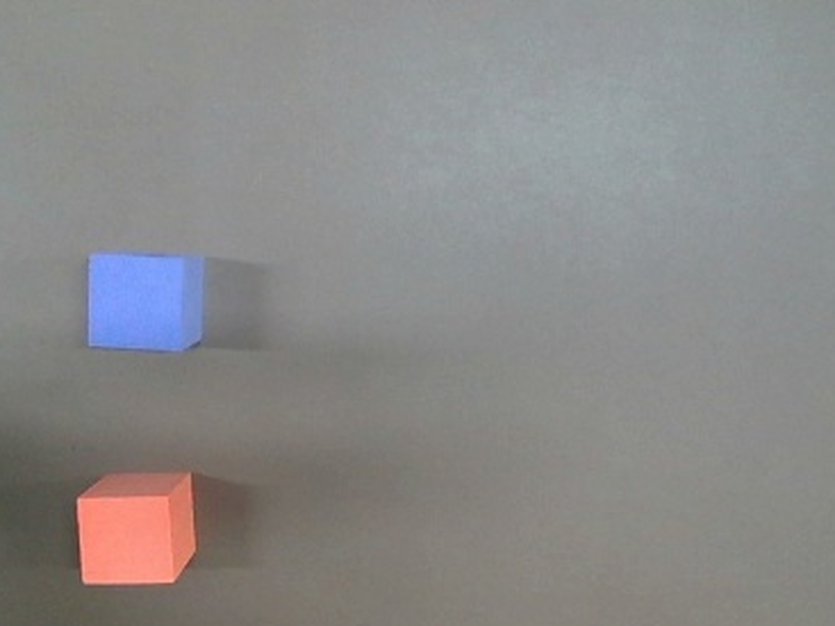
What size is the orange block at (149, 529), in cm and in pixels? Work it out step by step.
Real span ≈ 7.3 cm
Endpoints: (80, 529), (192, 529)
Span in pixels = 192 − 80 = 112 px
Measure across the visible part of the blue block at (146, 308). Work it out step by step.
Real span ≈ 6.1 cm
Endpoints: (146, 253), (146, 349)
Span in pixels = 349 − 253 = 96 px
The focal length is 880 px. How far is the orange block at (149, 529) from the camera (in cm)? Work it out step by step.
Depth = focal length × real span / span in pixels = 880 × 7.3 / 112 = 57.4 cm
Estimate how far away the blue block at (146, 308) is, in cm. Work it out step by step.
Depth = focal length × real span / span in pixels = 880 × 6.1 / 96 = 55.9 cm
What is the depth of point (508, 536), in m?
0.640
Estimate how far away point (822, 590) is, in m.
0.643
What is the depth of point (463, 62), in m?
0.594
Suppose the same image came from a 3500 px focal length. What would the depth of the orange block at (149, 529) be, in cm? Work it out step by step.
Depth = focal length × real span / span in pixels = 3500 × 7.3 / 112 = 228.1 cm
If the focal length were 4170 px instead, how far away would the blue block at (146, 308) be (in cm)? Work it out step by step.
Depth = focal length × real span / span in pixels = 4170 × 6.1 / 96 = 265.0 cm
